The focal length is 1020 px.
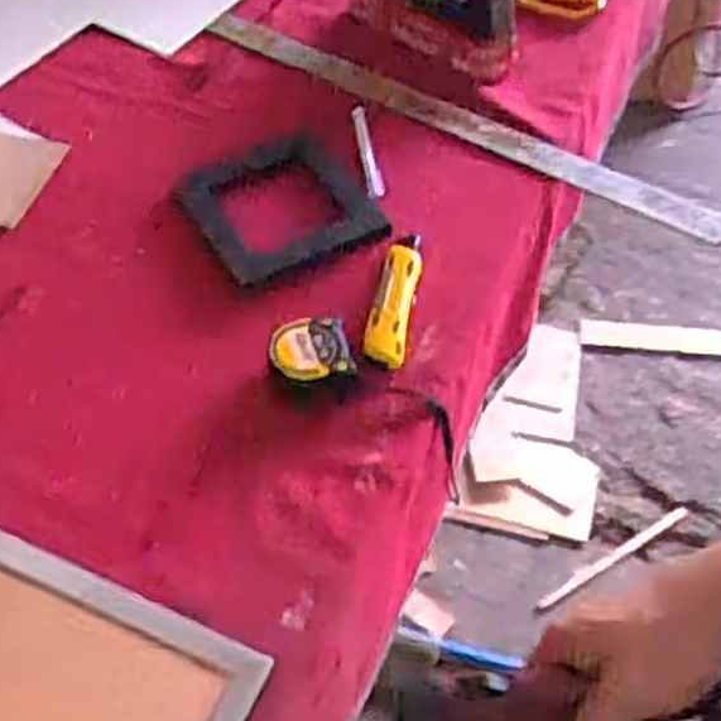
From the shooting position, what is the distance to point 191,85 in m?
1.057

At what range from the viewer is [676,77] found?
7.056 feet

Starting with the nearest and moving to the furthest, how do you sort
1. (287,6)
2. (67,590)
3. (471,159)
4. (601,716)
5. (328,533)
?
1. (601,716)
2. (67,590)
3. (328,533)
4. (471,159)
5. (287,6)

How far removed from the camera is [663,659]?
471mm

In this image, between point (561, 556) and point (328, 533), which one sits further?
point (561, 556)

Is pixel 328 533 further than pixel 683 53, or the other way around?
pixel 683 53

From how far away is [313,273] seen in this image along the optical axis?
91.8 cm

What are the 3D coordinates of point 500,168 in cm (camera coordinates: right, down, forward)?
(13.9, -19.0, 99.7)

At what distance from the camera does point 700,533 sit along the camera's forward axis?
1.620 metres

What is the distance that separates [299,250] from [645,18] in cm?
66.7

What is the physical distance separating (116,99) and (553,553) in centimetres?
94.2

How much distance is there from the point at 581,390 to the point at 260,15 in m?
0.871

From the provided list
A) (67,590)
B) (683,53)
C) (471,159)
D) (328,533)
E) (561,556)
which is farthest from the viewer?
(683,53)

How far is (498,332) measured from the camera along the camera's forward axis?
1023 mm

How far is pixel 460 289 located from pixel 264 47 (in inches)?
13.46

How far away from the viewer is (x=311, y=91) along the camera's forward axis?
3.398 ft

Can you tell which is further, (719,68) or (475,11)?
(719,68)

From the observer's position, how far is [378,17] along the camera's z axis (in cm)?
102.9

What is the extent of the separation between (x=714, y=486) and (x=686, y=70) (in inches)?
38.30

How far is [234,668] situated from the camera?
67.4cm

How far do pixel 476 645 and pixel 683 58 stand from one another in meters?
1.338

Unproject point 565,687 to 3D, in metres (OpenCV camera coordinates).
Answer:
(0.095, 0.151, 0.481)

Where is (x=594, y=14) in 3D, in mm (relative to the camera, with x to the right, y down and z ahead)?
(267, -395, 1134)
